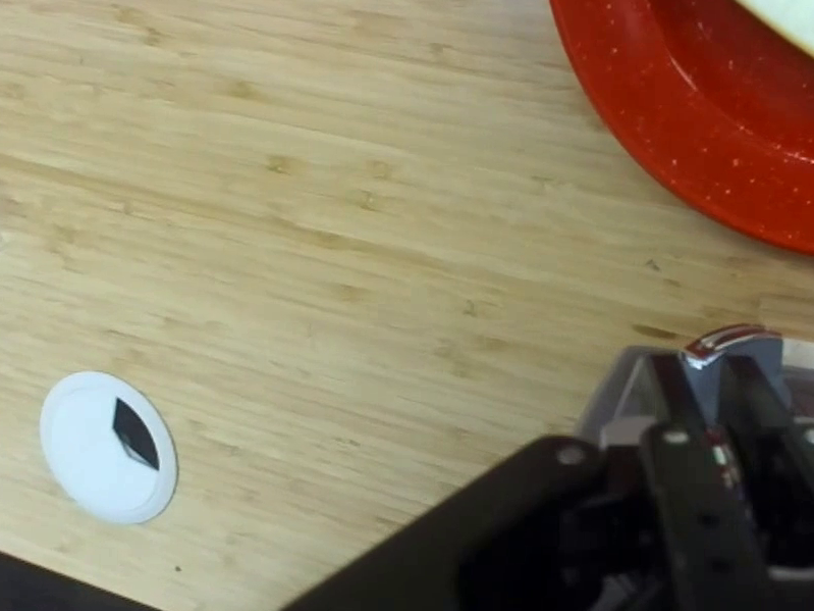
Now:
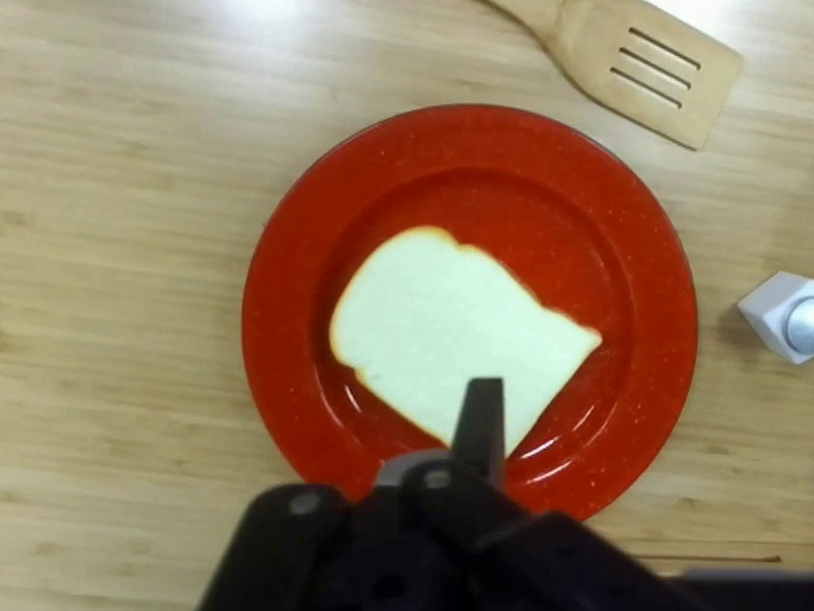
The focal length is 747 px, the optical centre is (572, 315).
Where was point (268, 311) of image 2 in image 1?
out of view
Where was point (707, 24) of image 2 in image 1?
out of view
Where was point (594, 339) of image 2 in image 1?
out of view
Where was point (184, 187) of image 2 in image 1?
out of view
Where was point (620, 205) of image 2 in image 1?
out of view
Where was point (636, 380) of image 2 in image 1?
out of view
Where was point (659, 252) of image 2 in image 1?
out of view
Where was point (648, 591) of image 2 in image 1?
on the gripper
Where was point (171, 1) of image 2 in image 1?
out of view
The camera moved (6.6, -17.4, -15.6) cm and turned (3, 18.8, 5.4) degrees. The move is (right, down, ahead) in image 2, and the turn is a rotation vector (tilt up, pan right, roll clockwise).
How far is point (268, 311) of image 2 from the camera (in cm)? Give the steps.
Match in image 1: out of view, so can't triangulate
Estimated depth: about 41.6 cm
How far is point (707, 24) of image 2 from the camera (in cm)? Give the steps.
Match in image 1: out of view, so can't triangulate
Estimated depth: about 41.3 cm
